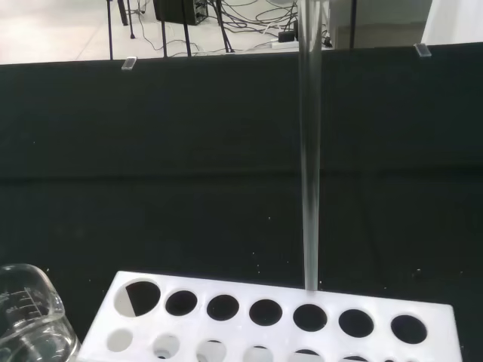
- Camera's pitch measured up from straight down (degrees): 50
